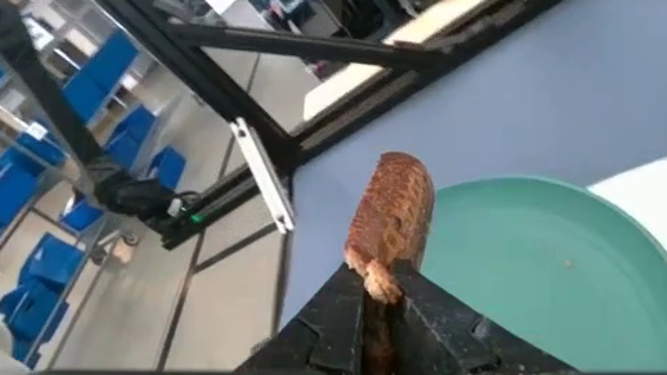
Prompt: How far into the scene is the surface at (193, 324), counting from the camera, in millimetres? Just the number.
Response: 2270

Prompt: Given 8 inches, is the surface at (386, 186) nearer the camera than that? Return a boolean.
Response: True

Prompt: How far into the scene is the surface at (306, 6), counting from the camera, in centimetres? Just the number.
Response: 263.8

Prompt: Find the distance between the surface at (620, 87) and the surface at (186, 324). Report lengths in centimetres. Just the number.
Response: 234.5

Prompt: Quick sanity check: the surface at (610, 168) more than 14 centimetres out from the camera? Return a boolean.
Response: True

